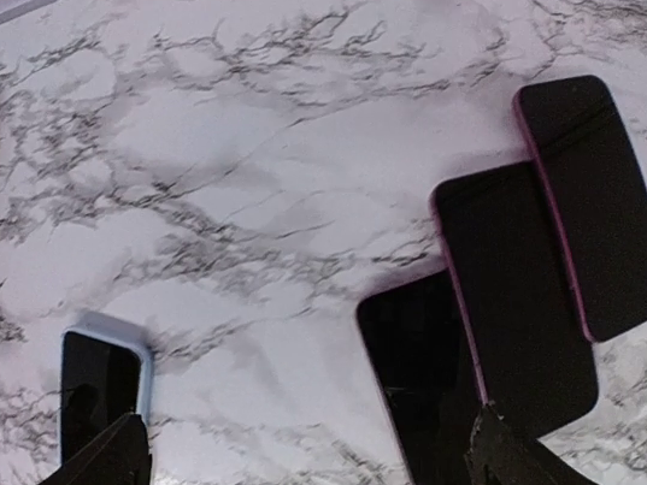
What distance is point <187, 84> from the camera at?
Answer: The distance from the camera to point <187, 84> is 26.2cm.
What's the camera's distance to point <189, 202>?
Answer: Point <189, 202> is at a depth of 25.2cm.
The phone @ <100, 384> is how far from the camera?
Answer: Along the camera's viewing axis, the phone @ <100, 384> is 23.9cm out.
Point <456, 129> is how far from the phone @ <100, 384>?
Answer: Measured in 3D, the distance from the phone @ <100, 384> to point <456, 129> is 27.6cm.
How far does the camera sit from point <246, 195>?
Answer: Measured from the camera, point <246, 195> is 24.5cm away.
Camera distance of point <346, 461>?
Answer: In camera coordinates, point <346, 461> has a depth of 21.8cm.
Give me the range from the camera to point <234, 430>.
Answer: Looking through the camera, point <234, 430> is about 23.2cm away.
